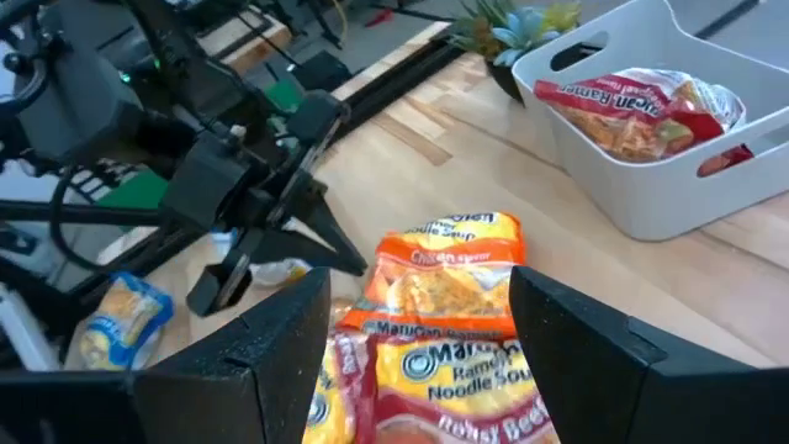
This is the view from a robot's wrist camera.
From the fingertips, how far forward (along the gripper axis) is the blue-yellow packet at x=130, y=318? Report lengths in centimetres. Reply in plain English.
The blue-yellow packet at x=130, y=318 lies ahead of the gripper tips, along the gripper axis, by 27 cm.

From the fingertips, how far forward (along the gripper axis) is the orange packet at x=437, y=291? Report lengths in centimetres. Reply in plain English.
The orange packet at x=437, y=291 lies ahead of the gripper tips, along the gripper axis, by 15 cm.

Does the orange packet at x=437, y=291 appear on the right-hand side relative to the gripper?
yes

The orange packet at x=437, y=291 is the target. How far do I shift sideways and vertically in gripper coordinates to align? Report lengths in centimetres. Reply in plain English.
The in-plane displacement from the gripper axis to the orange packet at x=437, y=291 amounts to 2 cm to the right and 9 cm down.

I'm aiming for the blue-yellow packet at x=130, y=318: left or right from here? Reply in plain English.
To center on the blue-yellow packet at x=130, y=318, the arm must translate left.

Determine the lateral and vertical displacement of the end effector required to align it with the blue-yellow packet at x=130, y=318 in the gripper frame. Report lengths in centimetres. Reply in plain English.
The alignment correction needed for the blue-yellow packet at x=130, y=318 in the end effector's frame is 30 cm to the left and 20 cm down.

